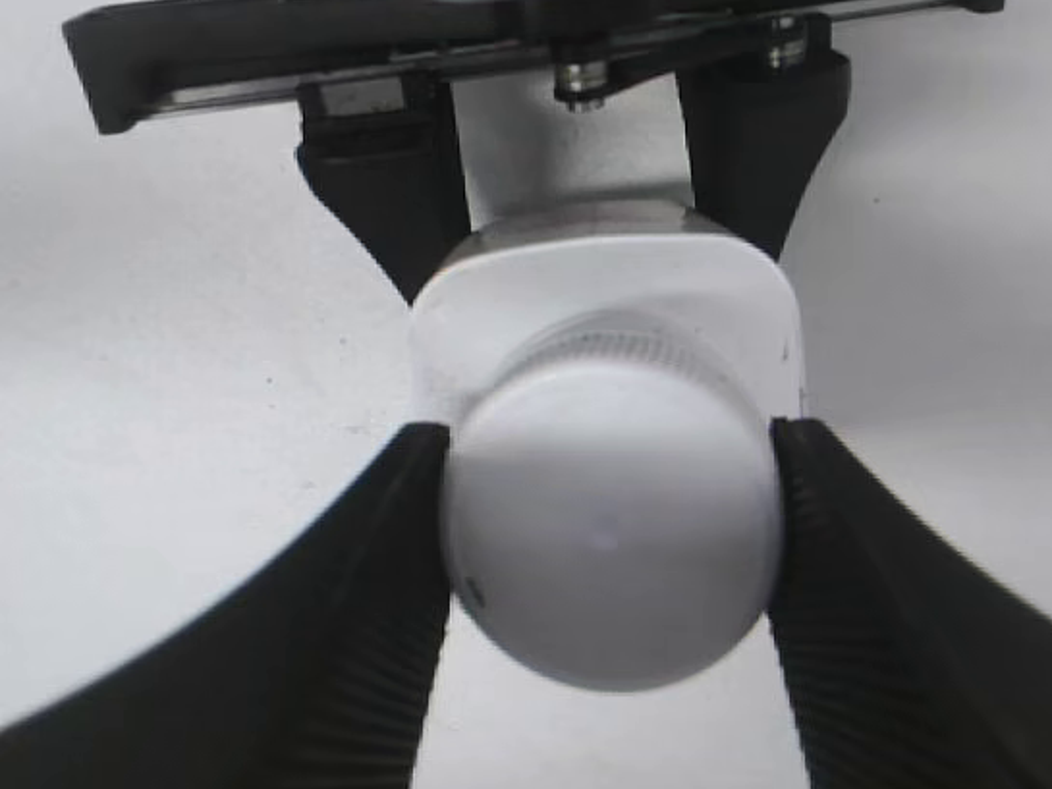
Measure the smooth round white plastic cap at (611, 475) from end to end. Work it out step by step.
True span: about 4.0 cm
Endpoints: (611, 330), (611, 689)
Span in pixels = 689 - 330 = 359 px
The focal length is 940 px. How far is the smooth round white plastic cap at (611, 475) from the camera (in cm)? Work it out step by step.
Depth = focal length * true span / span in pixels = 940 * 4.0 / 359 = 10.5 cm
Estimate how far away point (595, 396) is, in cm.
10.3
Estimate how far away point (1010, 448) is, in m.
0.232
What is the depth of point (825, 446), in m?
0.107
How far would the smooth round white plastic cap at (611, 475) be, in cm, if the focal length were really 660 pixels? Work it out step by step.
Depth = focal length * true span / span in pixels = 660 * 4.0 / 359 = 7.4 cm
